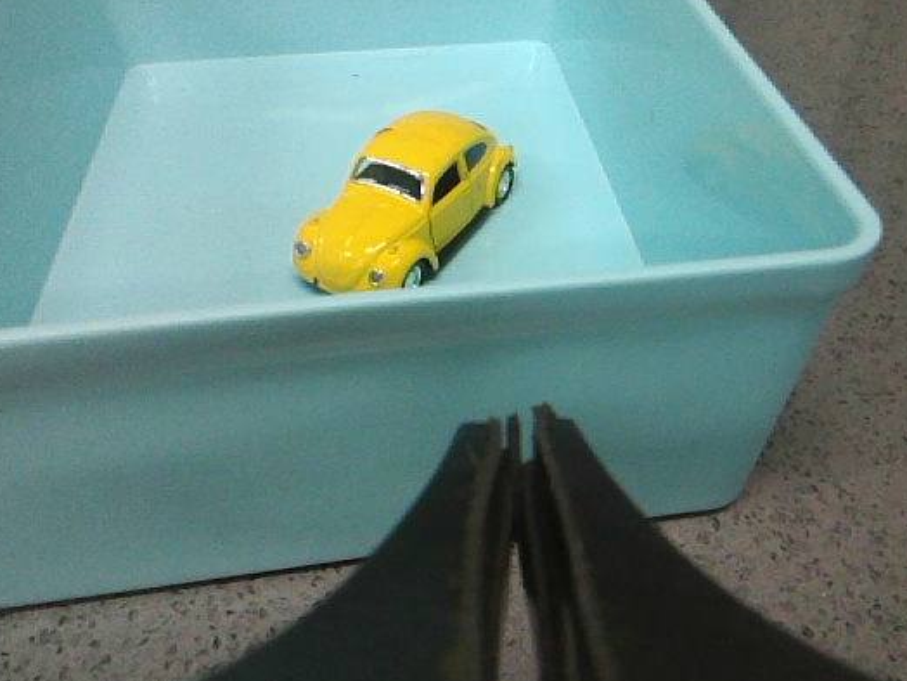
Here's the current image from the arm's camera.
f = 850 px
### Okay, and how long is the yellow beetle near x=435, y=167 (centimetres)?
approx. 8.8 centimetres

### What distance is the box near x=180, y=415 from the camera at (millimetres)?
approx. 175 millimetres

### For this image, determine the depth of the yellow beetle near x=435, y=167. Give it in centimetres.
approx. 30.6 centimetres

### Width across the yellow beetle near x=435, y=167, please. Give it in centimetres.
approx. 4.4 centimetres

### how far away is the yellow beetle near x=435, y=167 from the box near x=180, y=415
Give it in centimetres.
approx. 15.2 centimetres

